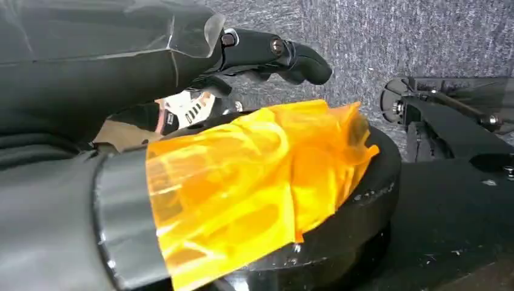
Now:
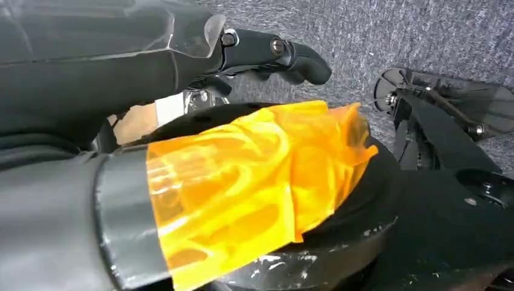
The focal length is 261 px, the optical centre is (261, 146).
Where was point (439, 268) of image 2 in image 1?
[458, 247]
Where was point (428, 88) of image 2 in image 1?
[433, 91]
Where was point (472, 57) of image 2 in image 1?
[472, 55]
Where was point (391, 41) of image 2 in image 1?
[388, 54]
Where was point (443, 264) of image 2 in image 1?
[463, 242]
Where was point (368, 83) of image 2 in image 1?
[373, 97]
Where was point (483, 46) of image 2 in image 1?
[481, 43]
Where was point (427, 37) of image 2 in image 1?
[422, 44]
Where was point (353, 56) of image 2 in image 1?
[353, 74]
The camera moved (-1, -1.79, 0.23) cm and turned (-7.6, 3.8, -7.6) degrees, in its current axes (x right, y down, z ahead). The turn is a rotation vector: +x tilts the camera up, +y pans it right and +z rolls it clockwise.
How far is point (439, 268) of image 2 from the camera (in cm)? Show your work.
Same point in image 1: (458, 247)
Lens distortion: small
Without the rotation = (458, 247) rotated by (7.6, -3.8, 7.6) degrees = (413, 227)
Shift in y = 227 − 268 = -41 px
Pixels from centre = 227 − 146 = 81 px
Depth = (focal length × move down − pixels from centre × move ahead) / shift = (261 × (-1.79) − 81 × 0.23) / (-41) = (-467.19 − 18.63) / (-41) = -485.82 / (-41) = 11.8 cm
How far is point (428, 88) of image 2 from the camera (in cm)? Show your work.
Same point in image 1: (433, 91)
Lens distortion: small
Without the rotation = (433, 91) rotated by (7.6, -3.8, 7.6) degrees = (422, 79)
Shift in y = 79 − 88 = -9 px, too small to triangulate
Depth by eye ≈ 52.6 cm
